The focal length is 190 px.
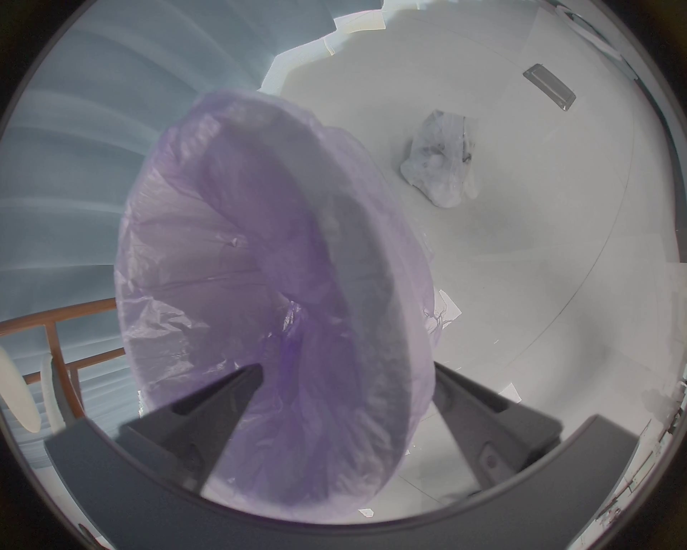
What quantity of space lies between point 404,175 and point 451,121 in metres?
0.107

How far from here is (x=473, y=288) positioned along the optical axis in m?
0.233

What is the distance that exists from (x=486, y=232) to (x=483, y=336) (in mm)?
153

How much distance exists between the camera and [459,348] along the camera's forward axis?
0.791 ft

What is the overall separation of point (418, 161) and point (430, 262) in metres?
0.141

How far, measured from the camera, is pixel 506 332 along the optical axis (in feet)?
0.712

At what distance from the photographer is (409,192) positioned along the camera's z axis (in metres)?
0.253

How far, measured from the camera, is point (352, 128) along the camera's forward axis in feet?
0.893

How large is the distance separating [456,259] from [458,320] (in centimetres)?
9.0

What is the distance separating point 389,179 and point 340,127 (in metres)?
0.141

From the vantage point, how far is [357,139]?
271 millimetres

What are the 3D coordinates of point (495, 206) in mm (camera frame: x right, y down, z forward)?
(226, -103, 215)

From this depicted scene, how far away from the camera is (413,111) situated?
0.238 meters

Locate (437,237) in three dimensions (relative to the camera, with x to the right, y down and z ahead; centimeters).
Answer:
(13.6, -5.4, 24.6)

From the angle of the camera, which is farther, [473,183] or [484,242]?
[484,242]

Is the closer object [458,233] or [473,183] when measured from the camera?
[473,183]

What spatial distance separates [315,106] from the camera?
11.42 inches

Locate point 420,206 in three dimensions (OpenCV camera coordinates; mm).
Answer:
(114, -102, 250)

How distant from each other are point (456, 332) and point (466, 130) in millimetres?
264

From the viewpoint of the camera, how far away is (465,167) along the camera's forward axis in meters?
0.173
